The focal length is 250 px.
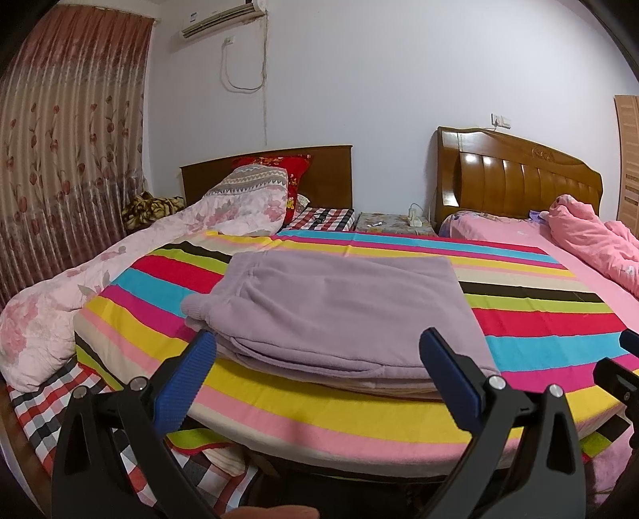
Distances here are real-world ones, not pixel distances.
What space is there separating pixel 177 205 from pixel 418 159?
1.994 metres

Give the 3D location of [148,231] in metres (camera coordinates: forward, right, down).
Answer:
(1.094, -0.915, -0.174)

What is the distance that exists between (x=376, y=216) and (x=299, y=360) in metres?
1.580

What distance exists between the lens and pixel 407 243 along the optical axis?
591 millimetres

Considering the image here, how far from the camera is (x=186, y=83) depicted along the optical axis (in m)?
1.549

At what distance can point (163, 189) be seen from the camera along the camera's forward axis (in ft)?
6.586

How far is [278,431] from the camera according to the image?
0.172m

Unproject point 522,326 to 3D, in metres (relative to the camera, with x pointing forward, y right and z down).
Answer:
(0.258, 0.296, 0.091)

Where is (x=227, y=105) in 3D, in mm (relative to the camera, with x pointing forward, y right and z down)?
(1610, -741, -1294)

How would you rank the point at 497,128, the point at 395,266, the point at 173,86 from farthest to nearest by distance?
1. the point at 173,86
2. the point at 497,128
3. the point at 395,266

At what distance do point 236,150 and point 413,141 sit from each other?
134.9cm

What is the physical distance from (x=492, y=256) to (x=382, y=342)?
18.45 inches

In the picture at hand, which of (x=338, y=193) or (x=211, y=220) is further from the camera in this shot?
(x=338, y=193)

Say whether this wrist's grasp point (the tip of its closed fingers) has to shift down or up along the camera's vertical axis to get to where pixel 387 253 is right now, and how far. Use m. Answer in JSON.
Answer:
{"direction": "up", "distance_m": 0.058}

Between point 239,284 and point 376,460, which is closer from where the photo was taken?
point 376,460

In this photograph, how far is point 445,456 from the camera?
0.434 ft

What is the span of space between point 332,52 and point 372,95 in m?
0.472

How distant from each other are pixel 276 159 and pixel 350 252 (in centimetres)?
132.5

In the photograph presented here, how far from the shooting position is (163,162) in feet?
6.225

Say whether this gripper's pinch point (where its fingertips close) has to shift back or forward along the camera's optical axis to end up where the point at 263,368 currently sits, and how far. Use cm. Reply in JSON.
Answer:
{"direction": "forward", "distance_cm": 7.9}

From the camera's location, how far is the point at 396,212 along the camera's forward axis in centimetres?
172.3

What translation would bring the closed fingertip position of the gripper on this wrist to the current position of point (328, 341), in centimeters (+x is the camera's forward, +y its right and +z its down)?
(8.4, 0.9, 3.5)

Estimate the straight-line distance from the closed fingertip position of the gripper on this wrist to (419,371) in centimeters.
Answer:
10.8

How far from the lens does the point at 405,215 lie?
1.711 m

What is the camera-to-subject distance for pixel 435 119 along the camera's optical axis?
4.525 ft

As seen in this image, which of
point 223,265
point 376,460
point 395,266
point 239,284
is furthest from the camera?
point 223,265

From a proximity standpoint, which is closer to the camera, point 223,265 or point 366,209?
point 223,265
